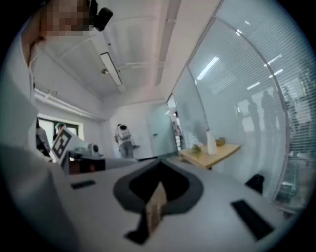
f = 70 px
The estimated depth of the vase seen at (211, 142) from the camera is 0.657 metres.
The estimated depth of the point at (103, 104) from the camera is 3.171 metres.
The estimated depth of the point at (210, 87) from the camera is 0.951 metres.
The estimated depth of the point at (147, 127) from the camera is 3.153 metres.
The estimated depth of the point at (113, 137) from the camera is 2.936 metres.
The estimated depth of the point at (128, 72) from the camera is 2.442 metres.
